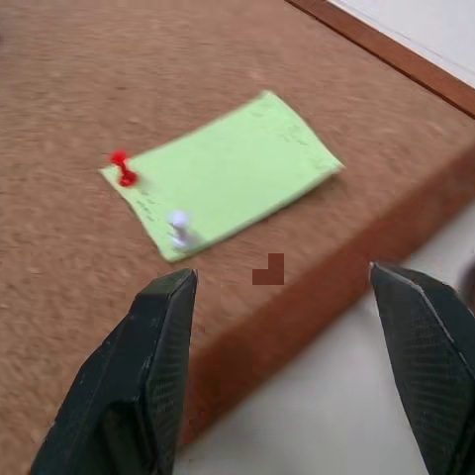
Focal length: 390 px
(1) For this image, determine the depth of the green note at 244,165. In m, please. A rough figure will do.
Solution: around 0.16 meters
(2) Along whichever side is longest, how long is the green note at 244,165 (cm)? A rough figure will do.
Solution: around 8 centimeters
